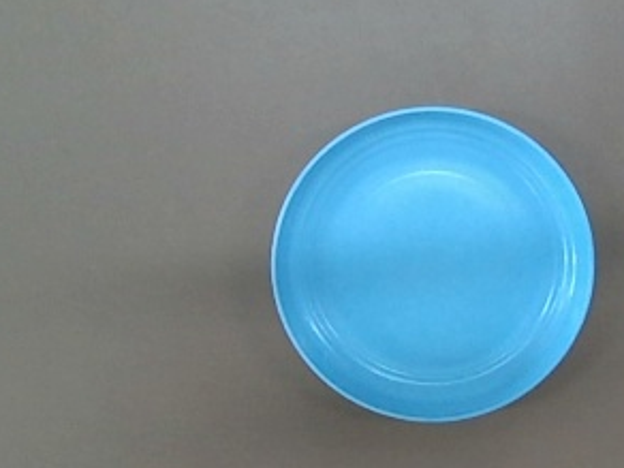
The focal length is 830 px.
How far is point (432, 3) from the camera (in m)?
0.489
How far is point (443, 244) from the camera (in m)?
0.521
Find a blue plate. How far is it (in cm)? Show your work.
Position in the image: (432, 263)
Edge pixels: (270, 264), (595, 264)
Size in the image = 595 - 270 = 325 px
True size ≈ 19.8 cm
Depth = focal length * true size / size in the image = 830 * 19.8 / 325 = 50.6 cm
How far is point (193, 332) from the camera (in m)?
0.536
